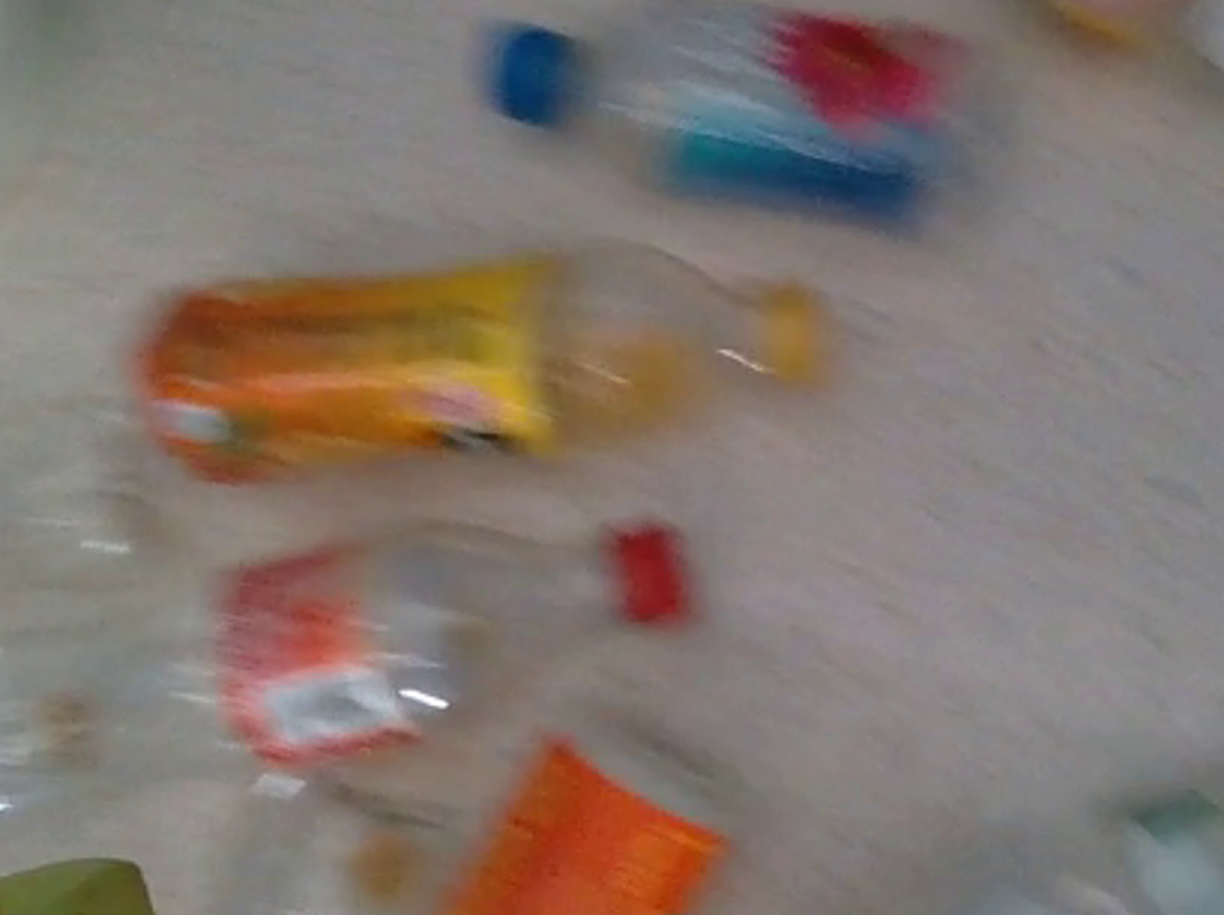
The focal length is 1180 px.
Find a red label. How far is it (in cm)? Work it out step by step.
Pixel: (306, 686)
Opposite edges: (282, 559), (330, 753)
Span in the image = √((330 - 282)² + (753 - 559)²) = 200 px
Physical span ≈ 5.6 cm
Depth = focal length · physical span / span in the image = 1180 · 5.6 / 200 = 33.0 cm
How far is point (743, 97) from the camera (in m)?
0.342
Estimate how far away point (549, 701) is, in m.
0.365
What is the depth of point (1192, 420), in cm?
35.7
